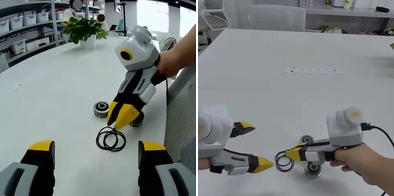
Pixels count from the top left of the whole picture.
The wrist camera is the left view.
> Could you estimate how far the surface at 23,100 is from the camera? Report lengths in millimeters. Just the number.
328
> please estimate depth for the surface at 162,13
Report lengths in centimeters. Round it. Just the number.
318
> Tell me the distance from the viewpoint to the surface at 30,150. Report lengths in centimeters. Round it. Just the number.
8
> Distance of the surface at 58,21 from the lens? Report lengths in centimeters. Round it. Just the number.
194
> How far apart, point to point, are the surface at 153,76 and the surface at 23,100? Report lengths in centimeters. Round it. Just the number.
41
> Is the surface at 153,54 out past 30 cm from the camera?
No
